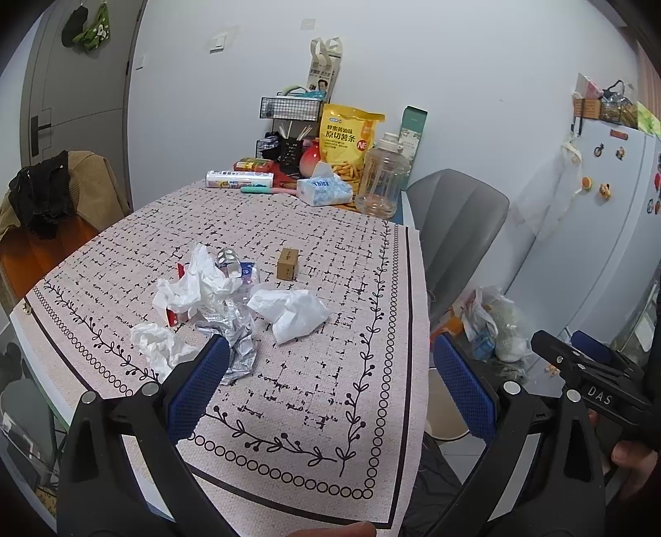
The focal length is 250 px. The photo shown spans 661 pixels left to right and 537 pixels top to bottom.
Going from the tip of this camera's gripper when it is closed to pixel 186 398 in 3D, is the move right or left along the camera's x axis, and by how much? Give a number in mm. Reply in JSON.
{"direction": "left", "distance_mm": 50}

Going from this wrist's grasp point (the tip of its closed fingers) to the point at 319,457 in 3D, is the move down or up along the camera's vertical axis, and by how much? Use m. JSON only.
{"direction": "down", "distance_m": 0.145}

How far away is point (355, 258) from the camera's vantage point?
485 mm

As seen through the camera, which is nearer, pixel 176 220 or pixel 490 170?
pixel 176 220

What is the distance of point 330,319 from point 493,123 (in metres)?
1.078

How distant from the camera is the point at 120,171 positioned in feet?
4.288

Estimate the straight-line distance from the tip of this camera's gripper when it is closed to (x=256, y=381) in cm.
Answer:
16.6

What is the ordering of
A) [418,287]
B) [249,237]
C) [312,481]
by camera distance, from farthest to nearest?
[249,237], [418,287], [312,481]

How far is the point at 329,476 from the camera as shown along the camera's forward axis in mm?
172

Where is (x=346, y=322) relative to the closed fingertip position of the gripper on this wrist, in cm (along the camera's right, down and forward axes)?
(2.3, 4.5, 21.3)

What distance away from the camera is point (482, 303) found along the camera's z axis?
1094 mm

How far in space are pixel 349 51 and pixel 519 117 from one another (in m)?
0.793

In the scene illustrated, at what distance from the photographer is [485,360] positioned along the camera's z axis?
3.049 feet

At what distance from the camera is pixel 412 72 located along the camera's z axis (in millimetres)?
791

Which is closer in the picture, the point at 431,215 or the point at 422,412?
the point at 422,412

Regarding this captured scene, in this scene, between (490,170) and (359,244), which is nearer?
(359,244)

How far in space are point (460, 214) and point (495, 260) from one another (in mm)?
469

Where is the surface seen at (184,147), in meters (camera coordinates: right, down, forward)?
(-0.849, -0.684, 1.198)

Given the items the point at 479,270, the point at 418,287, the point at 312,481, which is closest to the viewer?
the point at 312,481

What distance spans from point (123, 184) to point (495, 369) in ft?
8.367

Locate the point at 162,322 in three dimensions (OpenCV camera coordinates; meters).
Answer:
(-0.219, 0.076, 0.275)

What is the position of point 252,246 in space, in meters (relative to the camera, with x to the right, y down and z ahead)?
(-0.144, -0.033, 0.456)

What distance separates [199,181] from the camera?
2.294 feet

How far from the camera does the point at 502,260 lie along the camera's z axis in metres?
1.101

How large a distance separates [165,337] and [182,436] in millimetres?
194

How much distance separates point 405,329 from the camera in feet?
1.148

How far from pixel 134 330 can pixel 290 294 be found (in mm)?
182
